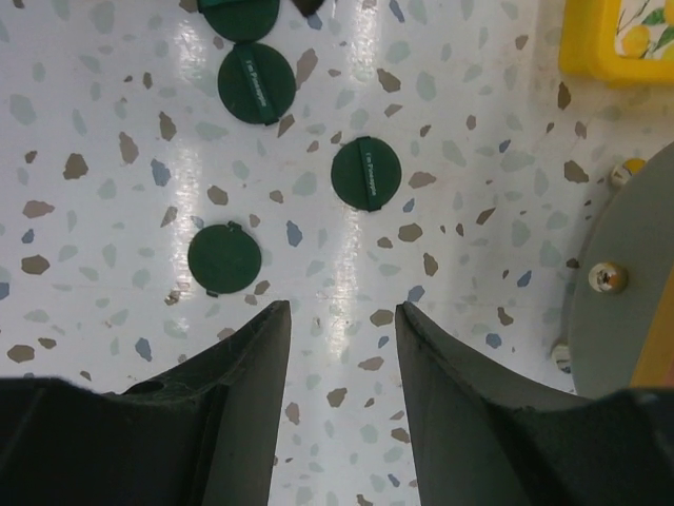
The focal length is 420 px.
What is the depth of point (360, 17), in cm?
28.2
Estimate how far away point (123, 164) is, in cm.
28.7
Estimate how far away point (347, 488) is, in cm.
36.6
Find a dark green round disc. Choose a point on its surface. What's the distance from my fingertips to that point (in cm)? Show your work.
Where the fingertips would meet: pixel (341, 309), depth: about 14.9 cm
Dark green round disc: pixel (223, 255), depth: about 30.3 cm
Ahead = object depth - fingertip depth = 30.3 - 14.9 = 15.4 cm
Right of the fingertips: about -8.7 cm
Down from the fingertips: about -2.1 cm
Distance = sqrt(ahead^2 + right^2 + down^2) = sqrt(15.4^2 + (-8.7)^2 + (-2.1)^2) = 17.8 cm
